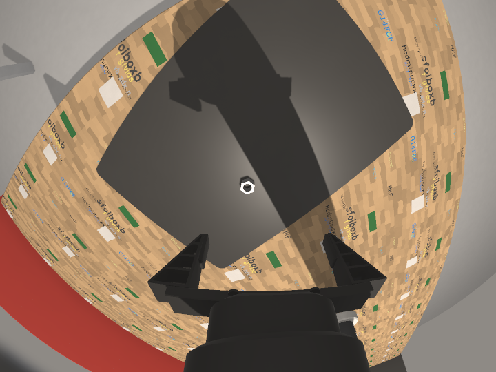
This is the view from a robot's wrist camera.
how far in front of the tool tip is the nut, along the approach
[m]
0.134 metres
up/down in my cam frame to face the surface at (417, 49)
up
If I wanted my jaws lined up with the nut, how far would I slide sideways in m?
left: 0.015 metres
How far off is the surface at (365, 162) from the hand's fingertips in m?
0.197 metres
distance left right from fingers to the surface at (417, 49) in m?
right: 0.201 metres
